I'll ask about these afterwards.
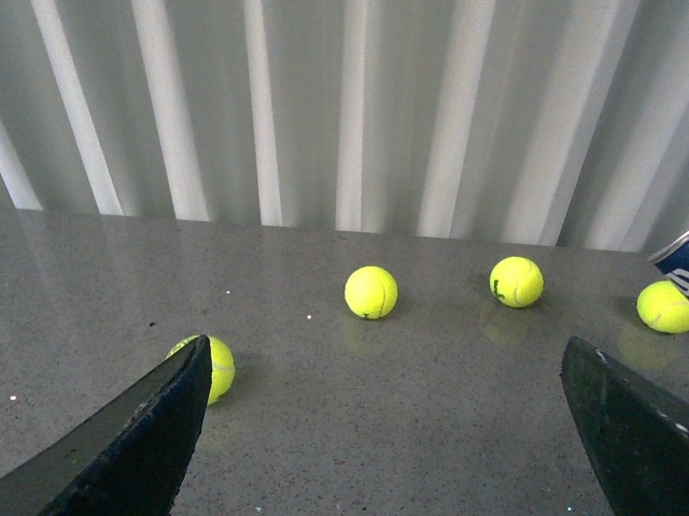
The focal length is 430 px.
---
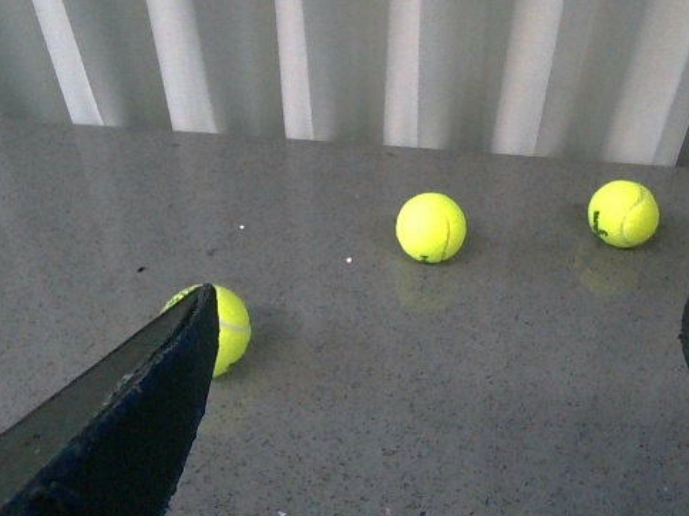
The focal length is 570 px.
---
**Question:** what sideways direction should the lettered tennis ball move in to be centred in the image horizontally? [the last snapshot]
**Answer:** Left.

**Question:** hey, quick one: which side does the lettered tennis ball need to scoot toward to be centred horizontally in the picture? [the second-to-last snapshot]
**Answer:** Left.

